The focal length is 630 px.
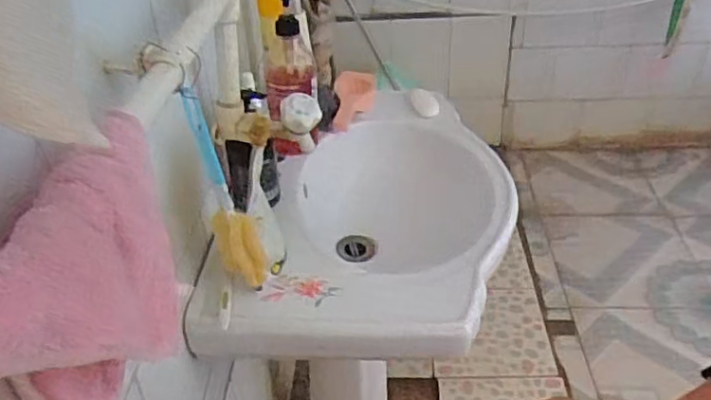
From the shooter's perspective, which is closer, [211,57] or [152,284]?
[152,284]

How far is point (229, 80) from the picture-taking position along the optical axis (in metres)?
0.762

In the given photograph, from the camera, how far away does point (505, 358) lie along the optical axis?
5.051 feet

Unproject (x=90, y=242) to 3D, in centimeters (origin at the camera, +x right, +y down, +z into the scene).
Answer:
(-15.0, 2.4, 36.0)

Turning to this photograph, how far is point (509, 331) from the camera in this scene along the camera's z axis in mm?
1624

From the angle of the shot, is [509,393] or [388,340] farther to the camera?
[509,393]

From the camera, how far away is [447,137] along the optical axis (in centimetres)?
106.8

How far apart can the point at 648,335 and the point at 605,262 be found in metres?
0.271

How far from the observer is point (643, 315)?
1.642 metres

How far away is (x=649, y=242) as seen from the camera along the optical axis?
1857 mm

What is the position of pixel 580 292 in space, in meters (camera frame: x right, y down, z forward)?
(0.610, 0.250, 1.716)

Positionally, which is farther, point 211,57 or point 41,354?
point 211,57

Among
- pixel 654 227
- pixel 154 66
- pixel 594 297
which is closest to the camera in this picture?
pixel 154 66

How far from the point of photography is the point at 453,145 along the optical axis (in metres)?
1.057

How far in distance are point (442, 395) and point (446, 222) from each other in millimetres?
599

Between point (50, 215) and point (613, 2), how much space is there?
192.8cm

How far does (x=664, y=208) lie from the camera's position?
77.95 inches

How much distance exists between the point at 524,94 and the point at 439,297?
5.265 ft

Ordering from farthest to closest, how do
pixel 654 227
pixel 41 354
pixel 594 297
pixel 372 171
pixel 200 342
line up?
pixel 654 227
pixel 594 297
pixel 372 171
pixel 200 342
pixel 41 354

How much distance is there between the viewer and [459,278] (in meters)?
0.768

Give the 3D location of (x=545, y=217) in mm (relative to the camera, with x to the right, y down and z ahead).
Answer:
(587, 54, 1958)

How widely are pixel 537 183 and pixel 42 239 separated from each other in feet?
6.294

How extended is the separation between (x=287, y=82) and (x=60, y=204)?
63.6 centimetres
